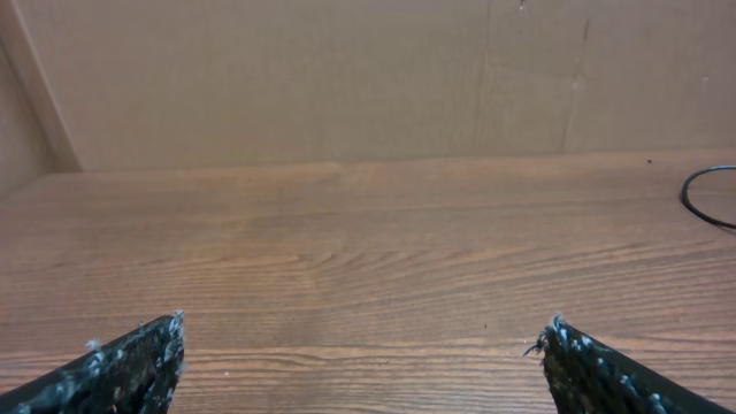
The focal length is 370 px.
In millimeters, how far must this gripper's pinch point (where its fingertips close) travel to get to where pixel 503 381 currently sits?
217

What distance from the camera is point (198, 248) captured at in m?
0.425

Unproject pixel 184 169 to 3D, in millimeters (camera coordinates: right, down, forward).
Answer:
(-311, -64, 625)

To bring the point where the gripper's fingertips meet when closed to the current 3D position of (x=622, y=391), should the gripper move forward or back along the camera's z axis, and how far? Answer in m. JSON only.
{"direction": "back", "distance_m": 0.027}

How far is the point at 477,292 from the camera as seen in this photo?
1.134ft

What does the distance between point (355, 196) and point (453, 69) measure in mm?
244

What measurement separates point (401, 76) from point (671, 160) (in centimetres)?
43.7

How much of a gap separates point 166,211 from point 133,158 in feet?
0.633

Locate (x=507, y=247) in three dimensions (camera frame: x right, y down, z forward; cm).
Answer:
(14.9, 4.3, 40.1)

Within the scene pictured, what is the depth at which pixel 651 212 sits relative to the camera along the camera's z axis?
1.477 ft

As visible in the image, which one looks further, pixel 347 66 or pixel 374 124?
pixel 374 124

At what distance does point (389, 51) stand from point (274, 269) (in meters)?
0.358

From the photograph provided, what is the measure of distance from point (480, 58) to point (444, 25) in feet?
0.235

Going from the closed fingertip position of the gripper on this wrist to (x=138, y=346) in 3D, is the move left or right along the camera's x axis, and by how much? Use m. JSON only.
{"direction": "left", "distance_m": 0.048}

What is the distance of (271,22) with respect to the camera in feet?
1.731

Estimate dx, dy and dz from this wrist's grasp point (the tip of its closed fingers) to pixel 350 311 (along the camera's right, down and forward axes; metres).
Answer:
(-0.016, 0.058, 0.237)

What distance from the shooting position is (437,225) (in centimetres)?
44.5

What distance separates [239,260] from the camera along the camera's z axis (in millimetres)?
403

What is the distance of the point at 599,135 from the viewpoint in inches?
23.99

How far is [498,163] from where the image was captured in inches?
23.20

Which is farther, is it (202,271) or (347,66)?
(347,66)

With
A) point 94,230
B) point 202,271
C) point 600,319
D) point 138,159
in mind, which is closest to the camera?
point 600,319

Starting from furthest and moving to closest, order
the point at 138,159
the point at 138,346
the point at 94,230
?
1. the point at 138,159
2. the point at 94,230
3. the point at 138,346

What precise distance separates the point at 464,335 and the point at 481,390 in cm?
4.9

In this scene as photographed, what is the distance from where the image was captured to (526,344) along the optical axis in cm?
29.3

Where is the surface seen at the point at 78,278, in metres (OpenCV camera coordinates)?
(-0.304, 0.074, 0.387)

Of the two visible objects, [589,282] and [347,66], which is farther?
[347,66]
